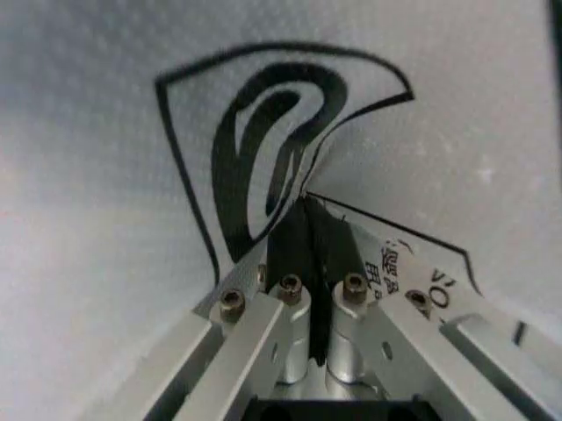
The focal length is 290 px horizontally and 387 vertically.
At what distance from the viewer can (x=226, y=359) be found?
65mm
